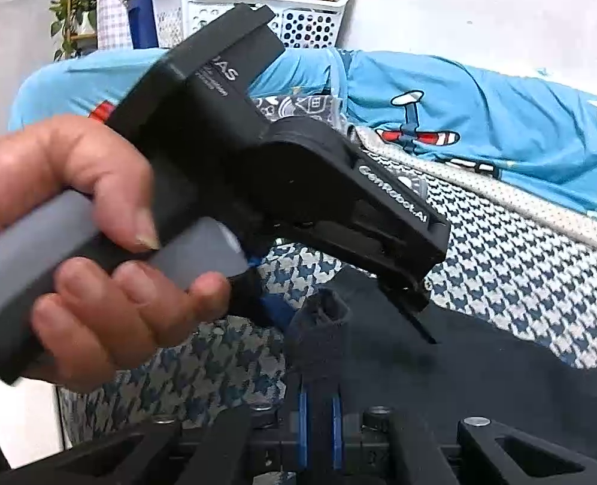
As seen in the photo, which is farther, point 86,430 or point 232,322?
point 232,322

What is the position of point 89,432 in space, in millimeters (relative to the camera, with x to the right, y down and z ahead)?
(-132, 115, 240)

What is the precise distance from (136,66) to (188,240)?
582mm

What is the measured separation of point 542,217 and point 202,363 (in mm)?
448

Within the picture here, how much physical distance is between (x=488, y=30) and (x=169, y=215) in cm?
72.9

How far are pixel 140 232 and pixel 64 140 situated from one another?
0.148ft

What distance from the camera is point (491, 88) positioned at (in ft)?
1.987

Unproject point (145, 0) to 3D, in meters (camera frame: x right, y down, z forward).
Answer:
(-0.367, -0.584, 0.919)

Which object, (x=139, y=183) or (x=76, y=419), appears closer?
(x=139, y=183)

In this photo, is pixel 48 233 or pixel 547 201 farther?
pixel 547 201

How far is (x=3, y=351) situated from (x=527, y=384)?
0.272 meters

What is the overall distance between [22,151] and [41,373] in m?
0.076

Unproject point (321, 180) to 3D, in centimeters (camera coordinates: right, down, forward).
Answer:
(0.9, -2.4, 17.0)

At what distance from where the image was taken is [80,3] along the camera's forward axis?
4.946ft

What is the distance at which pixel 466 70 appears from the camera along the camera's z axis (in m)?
0.655

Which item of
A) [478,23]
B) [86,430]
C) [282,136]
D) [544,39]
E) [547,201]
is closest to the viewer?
[282,136]

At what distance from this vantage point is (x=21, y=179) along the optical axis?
0.133 meters

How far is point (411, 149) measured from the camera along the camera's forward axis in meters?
0.710

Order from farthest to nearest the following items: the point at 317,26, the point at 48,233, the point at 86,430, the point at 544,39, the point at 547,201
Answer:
the point at 317,26
the point at 544,39
the point at 547,201
the point at 86,430
the point at 48,233

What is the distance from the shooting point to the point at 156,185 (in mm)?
166

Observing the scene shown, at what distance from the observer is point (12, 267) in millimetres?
119

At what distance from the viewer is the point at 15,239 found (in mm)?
124

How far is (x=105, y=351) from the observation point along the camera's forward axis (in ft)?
0.435
